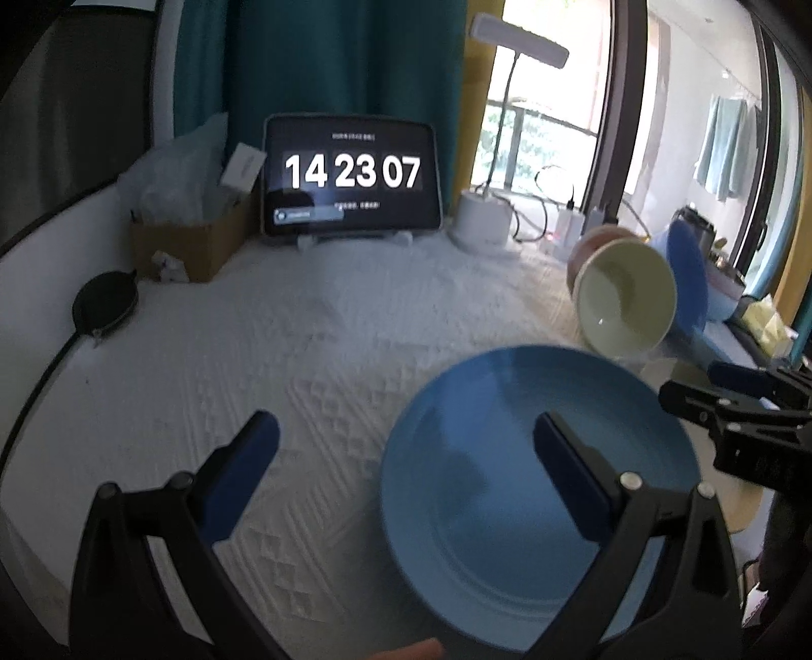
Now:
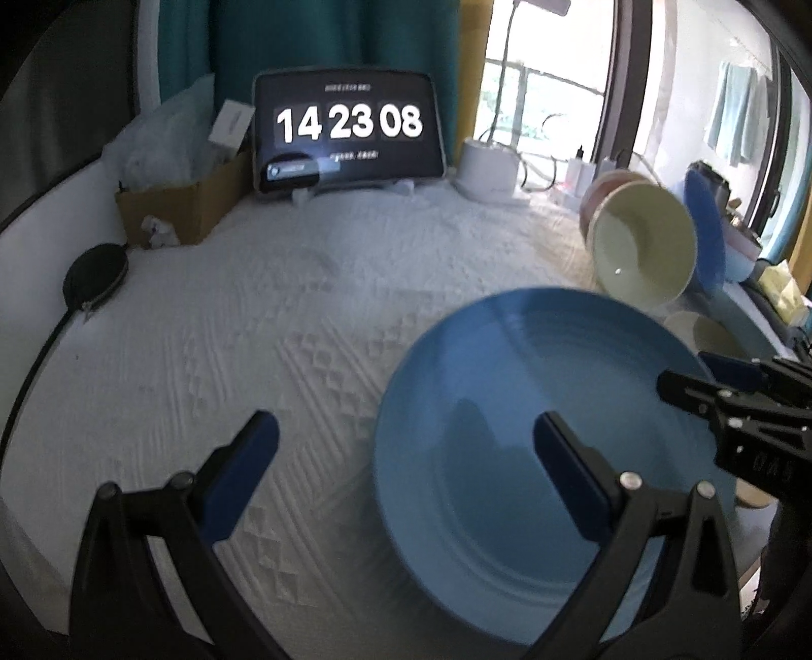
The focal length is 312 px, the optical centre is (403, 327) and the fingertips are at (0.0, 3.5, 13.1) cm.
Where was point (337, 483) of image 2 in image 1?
[346, 516]
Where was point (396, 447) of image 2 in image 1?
[399, 483]
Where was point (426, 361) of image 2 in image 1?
[427, 407]
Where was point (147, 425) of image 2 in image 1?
[164, 458]
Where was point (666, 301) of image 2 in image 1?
[646, 349]
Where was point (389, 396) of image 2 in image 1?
[393, 439]
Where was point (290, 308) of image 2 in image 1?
[299, 356]
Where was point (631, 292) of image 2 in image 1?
[613, 342]
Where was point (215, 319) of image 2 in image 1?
[227, 361]
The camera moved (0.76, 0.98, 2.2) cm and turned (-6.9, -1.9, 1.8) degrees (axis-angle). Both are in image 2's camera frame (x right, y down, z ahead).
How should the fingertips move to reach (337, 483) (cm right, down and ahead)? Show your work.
In image 1: (346, 516)
Lens distortion: large, but it mostly cancels out here
With the camera's turn undone = (346, 516) rotated by (6.9, 1.9, -1.8) degrees = (365, 469)
Parallax in x = 365 − 337 = 28 px
Pixels from centre = 365 − 403 = -38 px
Depth = (focal length × move right − pixels from centre × move ahead) / parallax = (312 × 0.76 − (-38) × 2.2) / 28 = (237.12 − (-83.6)) / 28 = 320.72 / 28 = 11.5 cm
Right of the camera ≈ -2.7 cm
Down from the camera ≈ 6.4 cm
From the fingertips = (right, down, depth) − fingertips = (-2.7, 6.4, 11.5) − (0.0, 3.5, 13.1) = (-2.7, 2.9, -1.6) cm
Between the fingers? no
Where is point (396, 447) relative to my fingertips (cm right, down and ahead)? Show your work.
In image 1: (399, 483)
Lens distortion: small
With the camera's turn undone = (399, 483) rotated by (6.9, 1.9, -1.8) degrees = (413, 438)
Parallax in x = 413 − 396 = 17 px
Pixels from centre = 413 − 403 = 10 px
Depth = (focal length × move right − pixels from centre × move ahead) / parallax = (312 × 0.76 − 10 × 2.2) / 17 = (237.12 − 22) / 17 = 215.12 / 17 = 12.7 cm
Right of the camera ≈ -0.3 cm
Down from the camera ≈ 5.1 cm
From the fingertips = (right, down, depth) − fingertips = (-0.3, 5.1, 12.7) − (0.0, 3.5, 13.1) = (-0.3, 1.6, -0.4) cm
Between the fingers? maybe
